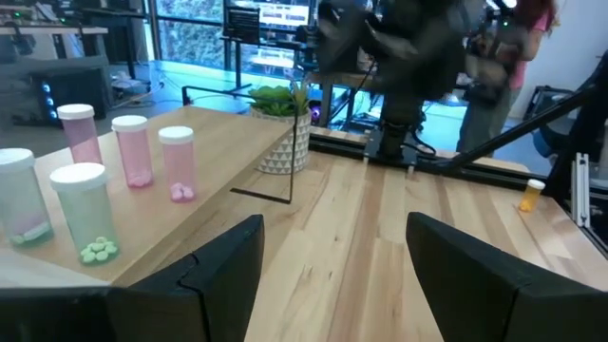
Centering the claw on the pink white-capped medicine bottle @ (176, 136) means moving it 0.115 m left and 0.000 m up.
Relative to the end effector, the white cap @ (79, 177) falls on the left.
